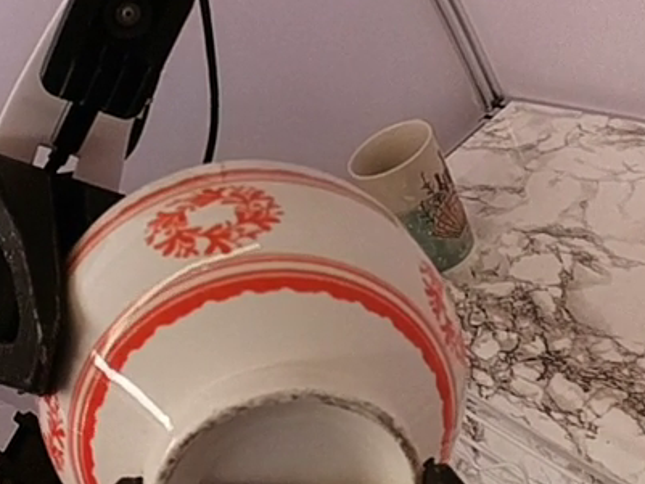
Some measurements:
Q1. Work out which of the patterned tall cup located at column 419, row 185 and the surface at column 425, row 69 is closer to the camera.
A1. The patterned tall cup located at column 419, row 185.

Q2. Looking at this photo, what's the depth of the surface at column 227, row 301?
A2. 3.7in.

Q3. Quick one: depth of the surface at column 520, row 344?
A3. 17.6in.

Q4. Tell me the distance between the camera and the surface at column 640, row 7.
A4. 19.4in.

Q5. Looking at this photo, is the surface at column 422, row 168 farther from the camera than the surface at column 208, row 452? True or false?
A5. True.

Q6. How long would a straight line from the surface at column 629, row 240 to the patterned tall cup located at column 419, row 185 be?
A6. 8.2in.

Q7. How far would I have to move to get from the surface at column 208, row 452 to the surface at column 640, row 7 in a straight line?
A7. 24.2in.

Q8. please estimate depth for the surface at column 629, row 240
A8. 18.2in.

